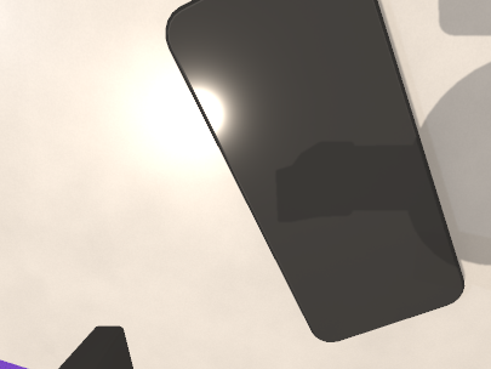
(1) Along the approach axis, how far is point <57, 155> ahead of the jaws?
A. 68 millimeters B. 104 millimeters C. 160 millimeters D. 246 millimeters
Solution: B.
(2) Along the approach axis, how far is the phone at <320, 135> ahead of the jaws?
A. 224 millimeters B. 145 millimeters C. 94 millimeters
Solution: C.
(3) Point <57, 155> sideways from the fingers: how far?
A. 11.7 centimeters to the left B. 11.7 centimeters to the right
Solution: A.
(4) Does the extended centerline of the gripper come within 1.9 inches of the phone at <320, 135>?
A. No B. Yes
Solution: B.
